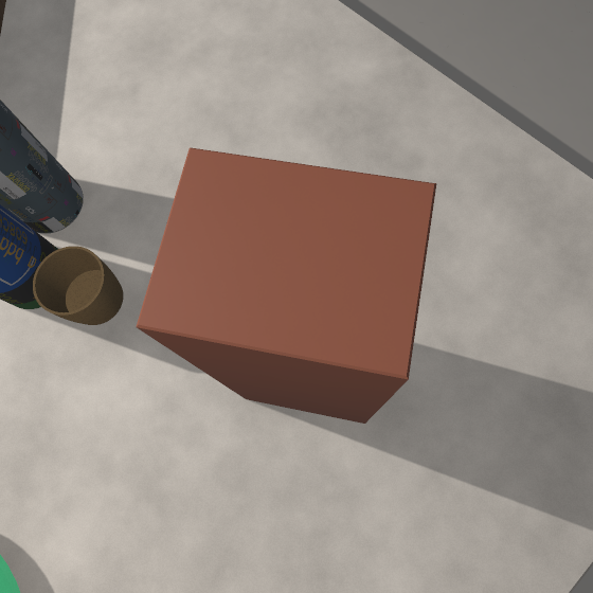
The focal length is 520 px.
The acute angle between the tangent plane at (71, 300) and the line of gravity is 88 deg.
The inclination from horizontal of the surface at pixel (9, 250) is 90 deg.
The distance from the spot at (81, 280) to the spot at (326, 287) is 0.289m.
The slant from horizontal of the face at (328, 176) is 0 deg.
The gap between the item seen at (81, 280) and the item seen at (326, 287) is 0.105m.
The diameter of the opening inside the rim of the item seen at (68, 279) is 0.046m.
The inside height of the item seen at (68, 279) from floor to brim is 0.037m.
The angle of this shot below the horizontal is 73 deg.
